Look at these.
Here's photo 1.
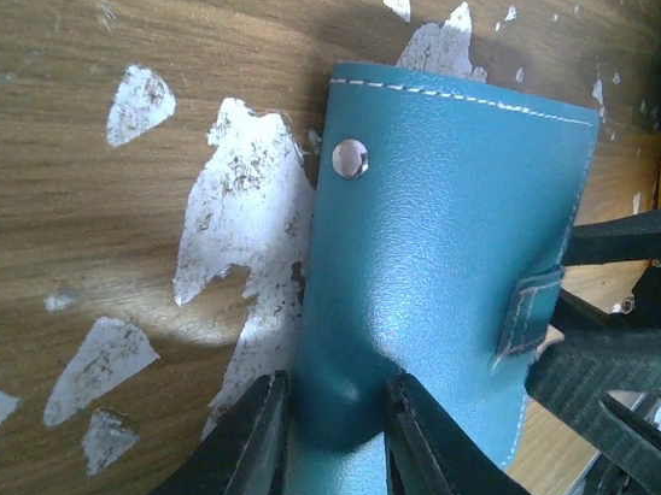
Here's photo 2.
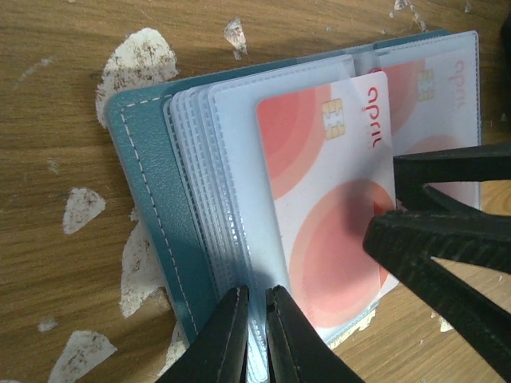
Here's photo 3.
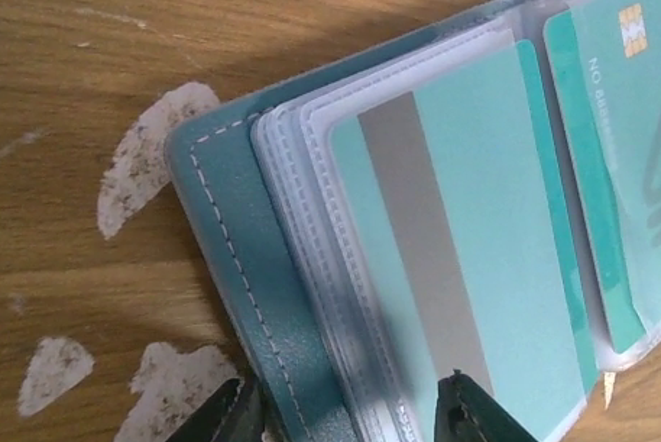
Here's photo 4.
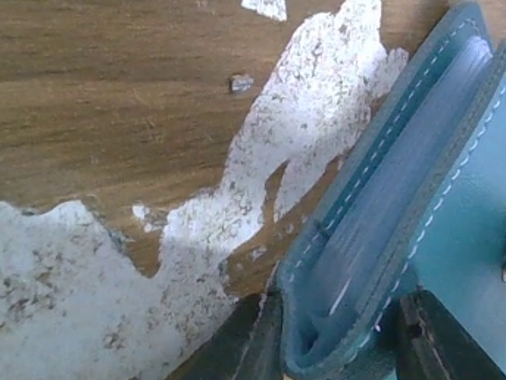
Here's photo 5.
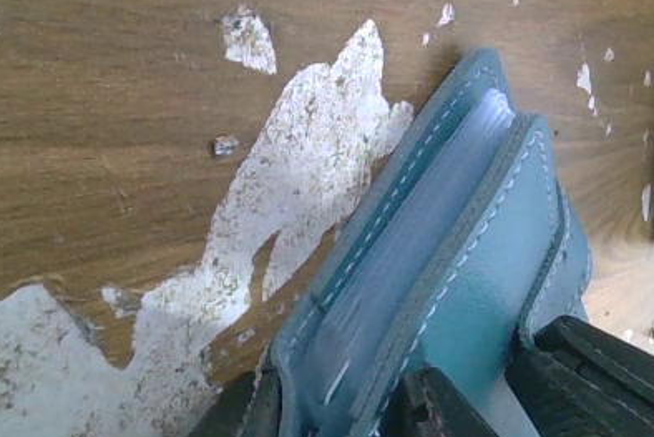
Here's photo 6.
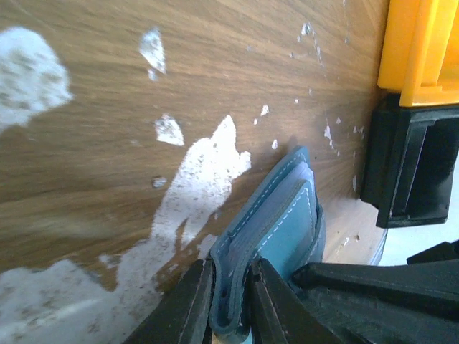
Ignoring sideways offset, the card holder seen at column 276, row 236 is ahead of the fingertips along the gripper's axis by 1cm.
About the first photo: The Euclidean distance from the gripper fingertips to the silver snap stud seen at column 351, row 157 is 5cm.
